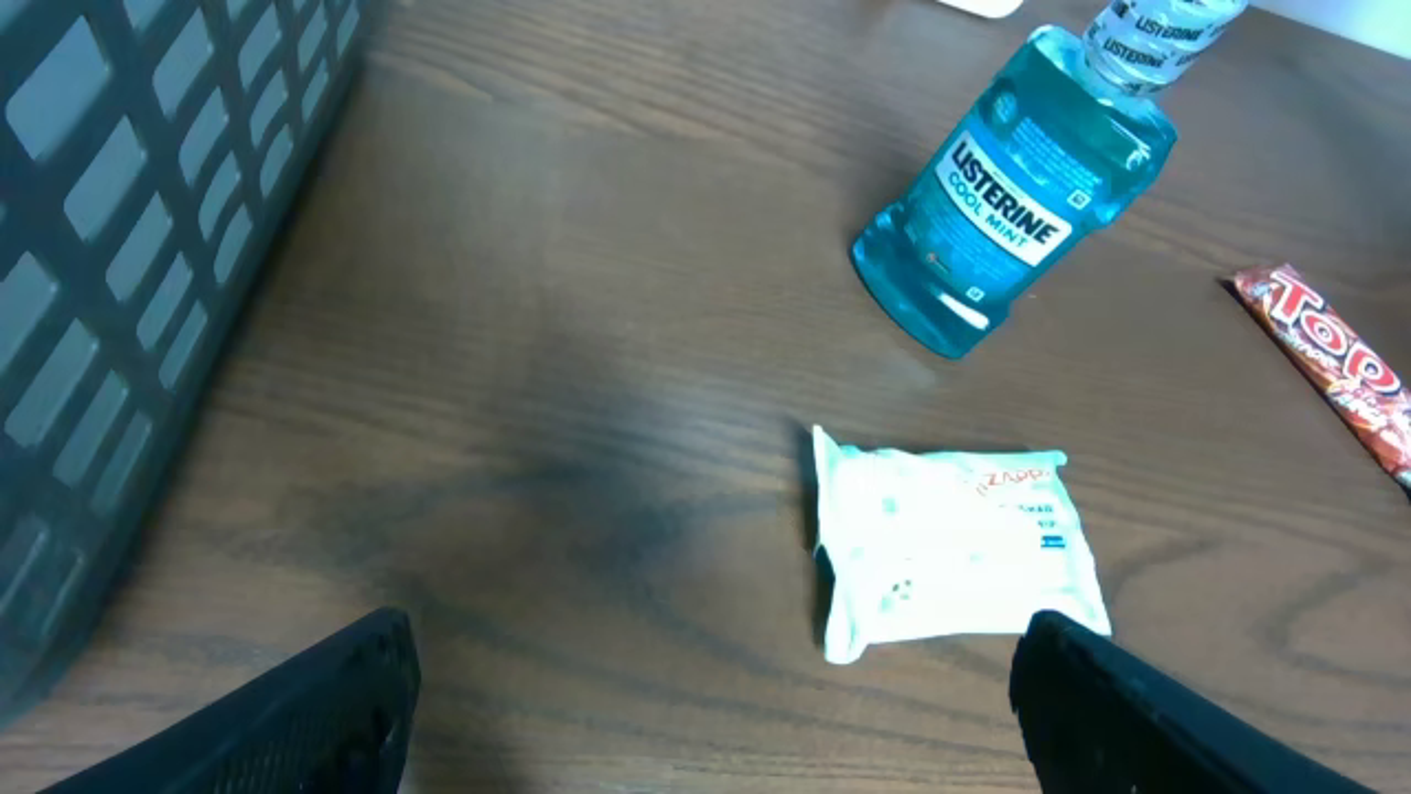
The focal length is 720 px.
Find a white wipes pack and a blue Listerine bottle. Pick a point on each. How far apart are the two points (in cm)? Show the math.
White wipes pack: pixel (953, 543), depth ≈ 27.1 cm
Blue Listerine bottle: pixel (1019, 190), depth ≈ 26.4 cm
Gap in the image plane ≈ 13.4 cm
Depth gap = 27.1 − 26.4 = 0.7 cm
Straight-line distance = √(gap in the image plane² + depth gap²) = √(13.4² + 0.7²) = 13.4 cm
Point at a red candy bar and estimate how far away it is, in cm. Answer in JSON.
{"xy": [1337, 367], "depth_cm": 40.0}
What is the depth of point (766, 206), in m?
0.358
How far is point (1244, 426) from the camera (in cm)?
38.2
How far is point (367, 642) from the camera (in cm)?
8.7
